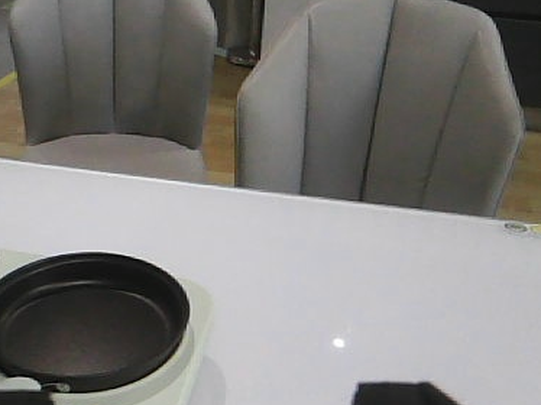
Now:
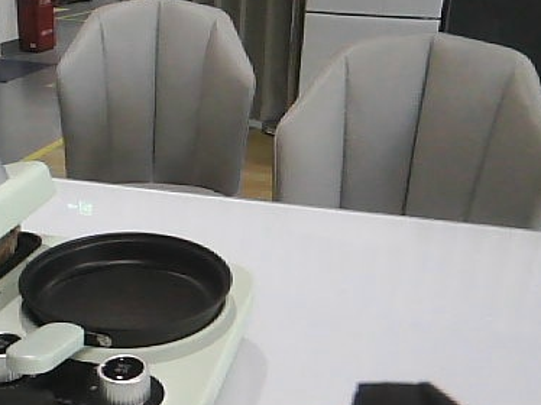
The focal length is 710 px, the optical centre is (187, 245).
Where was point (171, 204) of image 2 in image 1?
[131, 190]
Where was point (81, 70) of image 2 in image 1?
[35, 16]
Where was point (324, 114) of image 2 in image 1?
[287, 77]
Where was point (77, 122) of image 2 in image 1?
[32, 72]
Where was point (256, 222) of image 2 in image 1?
[217, 211]
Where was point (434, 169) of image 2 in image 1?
[395, 133]
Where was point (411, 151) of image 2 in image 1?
[373, 113]
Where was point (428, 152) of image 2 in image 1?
[390, 116]
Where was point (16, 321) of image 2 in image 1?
out of view
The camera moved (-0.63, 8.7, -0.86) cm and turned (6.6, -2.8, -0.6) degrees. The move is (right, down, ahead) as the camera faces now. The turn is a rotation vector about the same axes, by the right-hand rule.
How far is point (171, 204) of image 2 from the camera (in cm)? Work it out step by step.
Same point in image 1: (131, 190)
Lens distortion: small
With the camera's turn undone = (131, 190) rotated by (-6.6, 2.8, 0.6) degrees = (166, 272)
Parallax in y = 272 - 204 = 68 px
Pixels from centre = 272 - 245 = 27 px
Depth = (focal length * move down - pixels from centre * move ahead) / parallax = (710 * 8.7 - 27 * (-0.86)) / 68 = (6177 - (-23.22)) / 68 = 6200.22 / 68 = 91.2 cm
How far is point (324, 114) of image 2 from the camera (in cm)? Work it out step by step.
Same point in image 1: (287, 77)
Lens distortion: small
With the camera's turn undone = (287, 77) rotated by (-6.6, 2.8, 0.6) degrees = (322, 162)
Parallax in y = 162 - 114 = 48 px
Pixels from centre = 162 - 245 = -83 px
Depth = (focal length * move down - pixels from centre * move ahead) / parallax = (710 * 8.7 - (-83) * (-0.86)) / 48 = (6177 - 71.38) / 48 = 6105.62 / 48 = 127.2 cm
